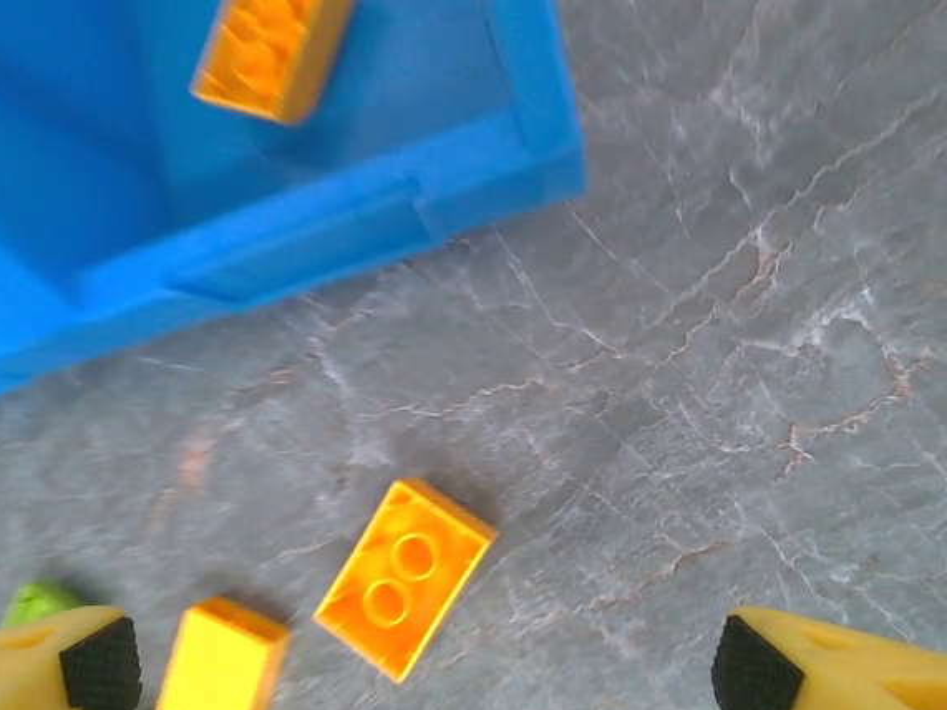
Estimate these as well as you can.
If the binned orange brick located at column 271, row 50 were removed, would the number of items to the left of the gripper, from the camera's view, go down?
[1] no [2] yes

2

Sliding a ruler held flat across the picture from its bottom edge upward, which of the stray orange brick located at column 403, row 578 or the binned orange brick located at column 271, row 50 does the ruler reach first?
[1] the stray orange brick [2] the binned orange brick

1

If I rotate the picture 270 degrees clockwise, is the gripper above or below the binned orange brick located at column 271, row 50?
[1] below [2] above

2

